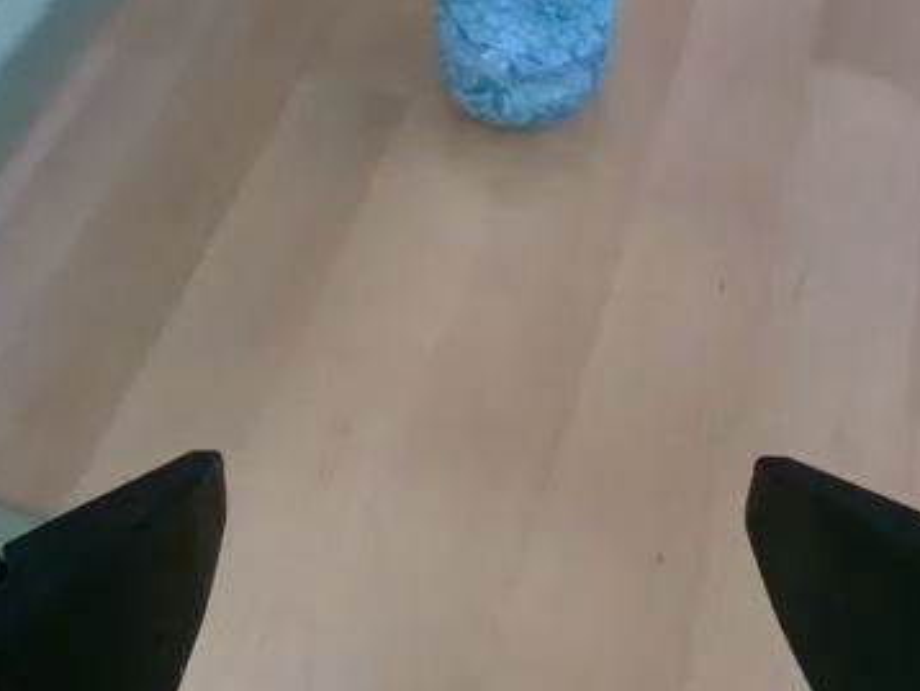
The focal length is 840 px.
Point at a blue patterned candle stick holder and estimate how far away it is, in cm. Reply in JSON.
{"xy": [528, 1], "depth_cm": 27.9}
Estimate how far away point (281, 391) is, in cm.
26.9
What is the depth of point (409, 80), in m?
0.322
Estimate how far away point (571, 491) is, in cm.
24.7
